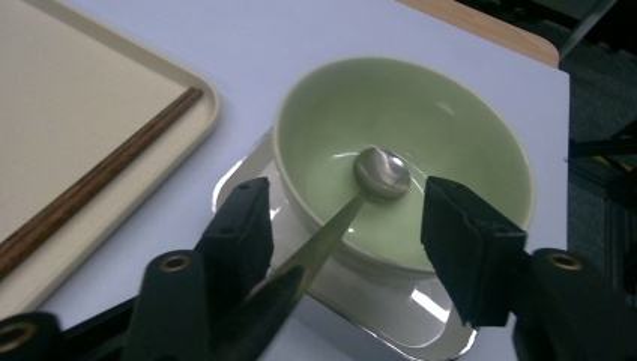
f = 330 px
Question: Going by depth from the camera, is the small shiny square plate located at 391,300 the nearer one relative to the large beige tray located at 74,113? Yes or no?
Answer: Yes

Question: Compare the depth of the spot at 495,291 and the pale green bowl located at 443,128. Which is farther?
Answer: pale green bowl located at 443,128

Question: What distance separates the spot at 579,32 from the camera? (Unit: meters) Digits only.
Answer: 1.335

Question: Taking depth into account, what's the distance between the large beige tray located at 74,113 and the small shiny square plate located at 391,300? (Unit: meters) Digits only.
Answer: 0.222

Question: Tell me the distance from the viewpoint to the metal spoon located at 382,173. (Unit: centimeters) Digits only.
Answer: 18.9

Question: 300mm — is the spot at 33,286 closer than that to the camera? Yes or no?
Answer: Yes

